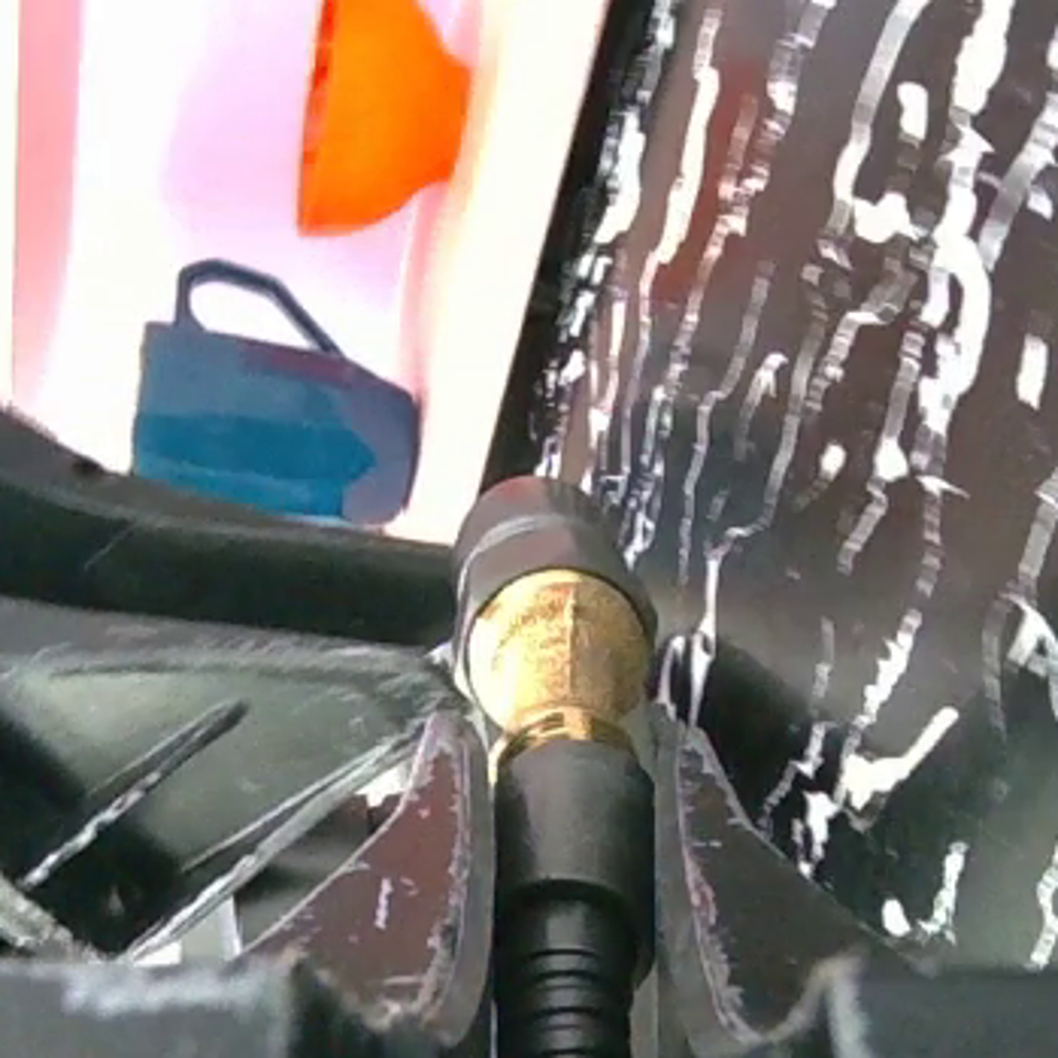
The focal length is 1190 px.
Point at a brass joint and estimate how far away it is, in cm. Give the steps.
Pixel: (556, 650)
Edge pixels: (469, 673), (647, 651)
Apparent span = √((647 − 469)² + (673 − 651)²) = 179 px
Physical span ≈ 2.1 cm
Distance from the camera = focal length × physical span / apparent span = 1190 × 2.1 / 179 = 14.0 cm
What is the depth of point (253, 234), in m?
0.62
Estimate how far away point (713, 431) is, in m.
0.30
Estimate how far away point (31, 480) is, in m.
0.22
